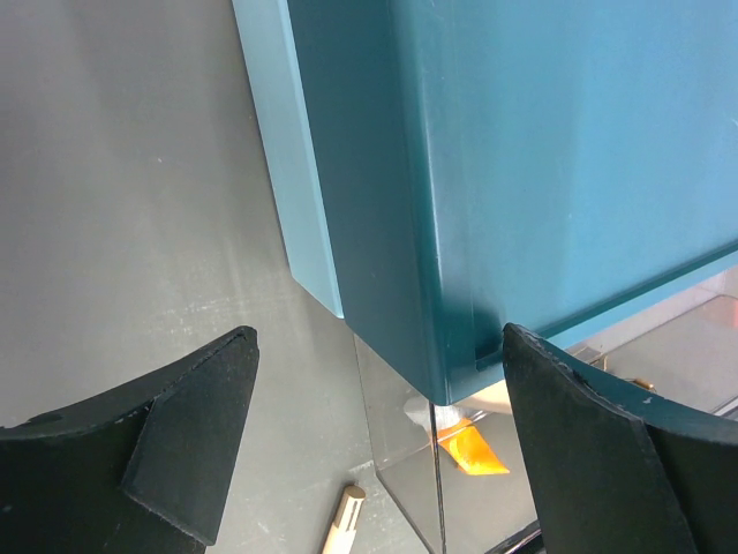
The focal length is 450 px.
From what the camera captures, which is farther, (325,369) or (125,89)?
(325,369)

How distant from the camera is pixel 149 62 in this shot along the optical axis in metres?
0.22

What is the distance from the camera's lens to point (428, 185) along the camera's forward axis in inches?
4.97

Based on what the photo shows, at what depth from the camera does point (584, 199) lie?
15.3 cm

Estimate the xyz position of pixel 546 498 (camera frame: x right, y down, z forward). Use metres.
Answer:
(0.042, 0.054, 0.110)

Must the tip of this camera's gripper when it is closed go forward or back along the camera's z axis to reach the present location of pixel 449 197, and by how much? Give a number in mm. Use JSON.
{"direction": "back", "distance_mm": 20}

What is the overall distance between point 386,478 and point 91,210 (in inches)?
11.32

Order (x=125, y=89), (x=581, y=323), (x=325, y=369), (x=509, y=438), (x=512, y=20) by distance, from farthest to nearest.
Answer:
(x=509, y=438) > (x=325, y=369) > (x=125, y=89) > (x=581, y=323) > (x=512, y=20)

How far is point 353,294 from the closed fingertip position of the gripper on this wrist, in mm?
48

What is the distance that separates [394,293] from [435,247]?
3.1cm

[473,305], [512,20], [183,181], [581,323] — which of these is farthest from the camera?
[183,181]

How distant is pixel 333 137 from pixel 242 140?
9.7cm

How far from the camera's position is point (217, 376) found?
0.11 m

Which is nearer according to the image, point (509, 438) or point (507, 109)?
point (507, 109)

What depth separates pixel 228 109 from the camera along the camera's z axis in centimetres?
23.8

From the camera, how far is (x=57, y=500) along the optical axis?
0.06m

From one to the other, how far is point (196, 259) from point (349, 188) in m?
0.12

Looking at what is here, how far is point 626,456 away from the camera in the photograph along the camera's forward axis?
0.07 metres

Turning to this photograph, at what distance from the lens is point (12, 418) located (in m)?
0.23

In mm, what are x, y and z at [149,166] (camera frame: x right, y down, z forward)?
(-115, -57, 229)

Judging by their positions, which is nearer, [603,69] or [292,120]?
[603,69]

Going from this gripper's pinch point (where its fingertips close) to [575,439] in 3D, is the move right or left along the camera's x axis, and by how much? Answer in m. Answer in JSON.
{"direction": "right", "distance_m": 0.041}

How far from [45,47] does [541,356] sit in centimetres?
23.9

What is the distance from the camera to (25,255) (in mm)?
215

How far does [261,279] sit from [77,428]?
0.21m

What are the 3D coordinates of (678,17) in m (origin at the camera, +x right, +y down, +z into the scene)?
(0.103, -0.088, 0.151)

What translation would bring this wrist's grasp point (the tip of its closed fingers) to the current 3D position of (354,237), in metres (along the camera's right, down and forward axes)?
(-0.009, -0.035, 0.028)
